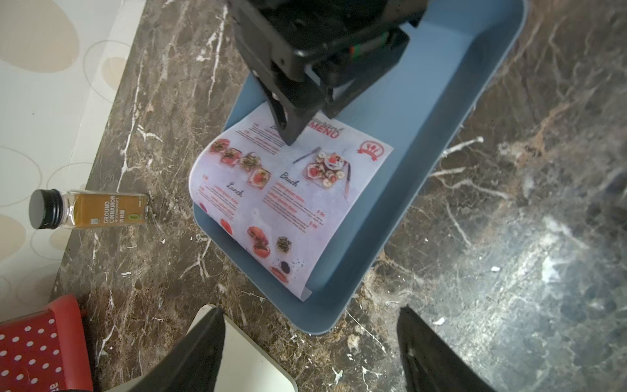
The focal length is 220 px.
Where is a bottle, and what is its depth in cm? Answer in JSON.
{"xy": [75, 208], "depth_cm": 25.7}
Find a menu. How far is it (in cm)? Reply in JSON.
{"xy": [279, 193], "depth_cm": 17.3}
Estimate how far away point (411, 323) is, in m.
0.084
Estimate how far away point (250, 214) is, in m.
0.174
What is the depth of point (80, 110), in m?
0.393
